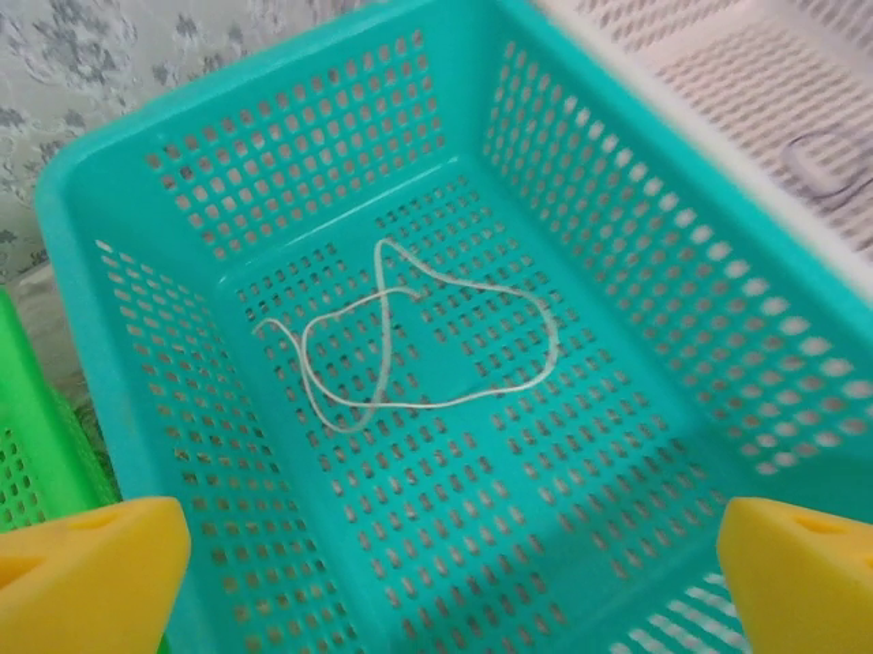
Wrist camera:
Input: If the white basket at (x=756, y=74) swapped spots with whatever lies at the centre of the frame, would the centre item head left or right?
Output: right
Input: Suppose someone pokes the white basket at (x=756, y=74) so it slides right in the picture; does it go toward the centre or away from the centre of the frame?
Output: away from the centre
